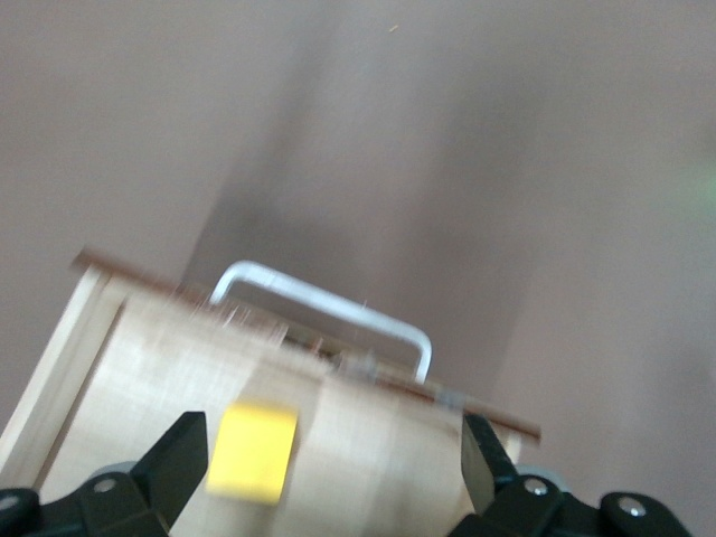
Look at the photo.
Measured from the camera, the yellow block at (254, 452) is twenty-eight centimetres away.
Measured from the camera, the surface at (606, 347) is forty-nine centimetres away.
In this image, the depth of the surface at (481, 298) is roughly forty-eight centimetres.
Seen from the camera, the surface at (335, 318) lies at a depth of forty-six centimetres.
Looking at the surface at (521, 455) and the surface at (319, 374), the camera sits closer to the surface at (319, 374).
